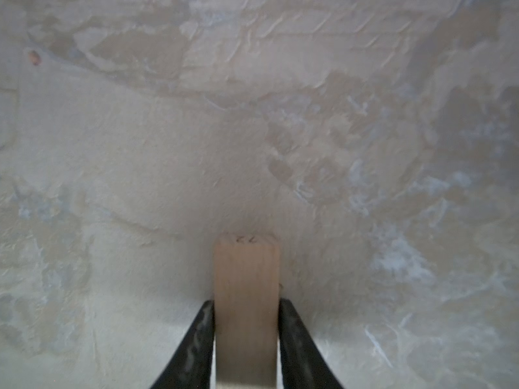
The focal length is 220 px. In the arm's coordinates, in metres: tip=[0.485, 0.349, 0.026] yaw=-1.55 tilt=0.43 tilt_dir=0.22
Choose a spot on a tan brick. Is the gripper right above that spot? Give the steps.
Tan brick: at (246, 266)
Spot straight below the gripper: (244, 317)
Offset right in the picture ≈ 0.001 m
Offset up in the picture ≈ 0.024 m
Picture right, in the arm's axes = (cos(yaw), sin(yaw)) = (cos(-1.55), sin(-1.55)) = (0.021, -1.000)
Picture up, in the arm's axes = (-sin(yaw), cos(yaw)) = (1.000, 0.021)
Move = offset right × picture right + offset up × picture up = 0.001 × (0.021, -1.000) + 0.024 × (1.000, 0.021) = (0.024, 0.000) m
Target = tip + move = (0.485, 0.349) + (0.024, 0.000) = (0.509, 0.349) m
Length of the move = √(0.024² + 0.000²) = 0.024 m
Lined up (within 0.02 m)? 0.024 ≥ 0.02, so no
